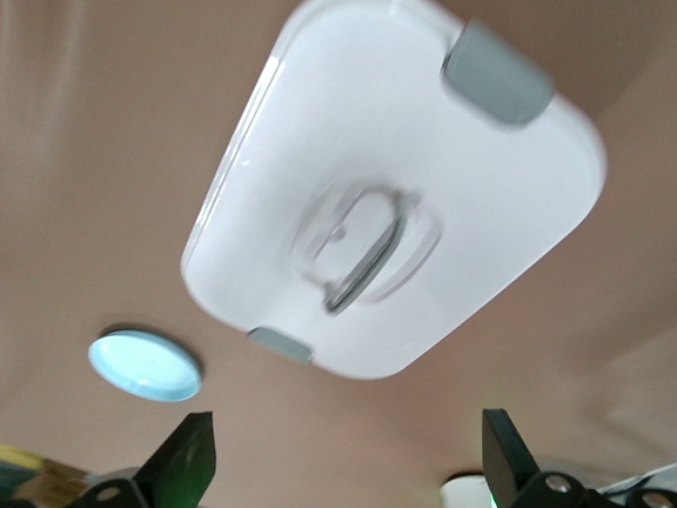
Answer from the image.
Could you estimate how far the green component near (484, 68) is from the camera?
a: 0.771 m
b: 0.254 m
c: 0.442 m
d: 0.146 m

b

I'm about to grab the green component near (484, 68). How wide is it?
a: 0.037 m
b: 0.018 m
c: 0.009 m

a

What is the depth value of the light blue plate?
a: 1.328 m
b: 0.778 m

b

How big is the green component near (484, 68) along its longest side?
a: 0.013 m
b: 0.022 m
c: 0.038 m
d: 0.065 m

d

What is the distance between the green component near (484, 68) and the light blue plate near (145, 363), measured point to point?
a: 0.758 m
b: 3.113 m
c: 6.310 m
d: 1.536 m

a

